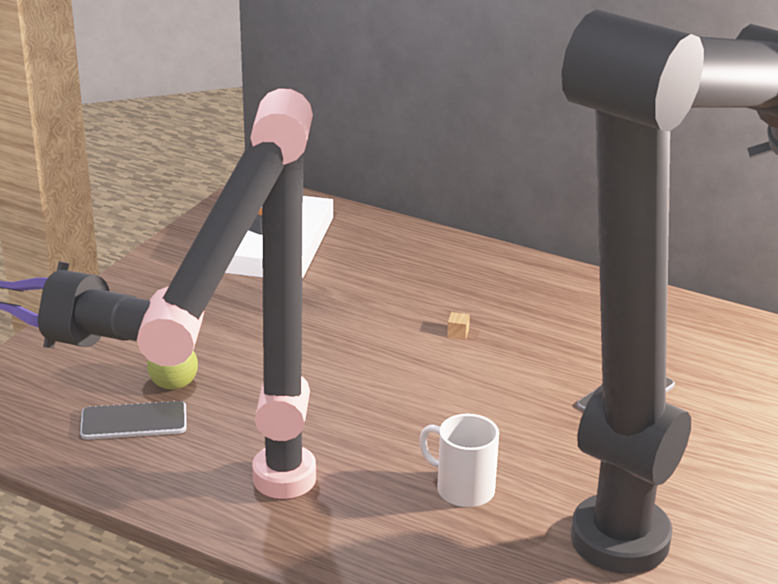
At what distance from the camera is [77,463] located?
2055mm

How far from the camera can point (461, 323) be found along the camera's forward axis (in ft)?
7.650

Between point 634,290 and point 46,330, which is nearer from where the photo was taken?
point 634,290

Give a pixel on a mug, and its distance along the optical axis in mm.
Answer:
(464,458), 1946 mm

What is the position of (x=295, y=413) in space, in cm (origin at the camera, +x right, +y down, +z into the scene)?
(-12.5, 16.1, 192.4)

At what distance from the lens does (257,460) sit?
201.2 cm

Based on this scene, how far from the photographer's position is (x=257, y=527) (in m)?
1.945

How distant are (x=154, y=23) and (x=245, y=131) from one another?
260.7cm

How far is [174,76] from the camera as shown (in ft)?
17.766

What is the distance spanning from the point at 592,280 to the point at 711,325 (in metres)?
0.226

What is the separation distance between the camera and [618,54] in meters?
1.440

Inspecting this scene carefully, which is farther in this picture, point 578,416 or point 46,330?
point 578,416

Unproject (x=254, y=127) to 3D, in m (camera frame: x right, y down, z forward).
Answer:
(-0.158, -0.194, 1.710)

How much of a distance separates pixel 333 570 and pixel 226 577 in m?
0.144

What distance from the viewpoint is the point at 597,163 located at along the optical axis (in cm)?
156.0

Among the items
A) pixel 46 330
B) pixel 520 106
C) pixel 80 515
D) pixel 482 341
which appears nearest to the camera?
pixel 46 330

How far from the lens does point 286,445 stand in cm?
196.7

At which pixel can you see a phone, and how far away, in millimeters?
(133, 420), 2131 millimeters

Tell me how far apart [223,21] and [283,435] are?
365.4 centimetres
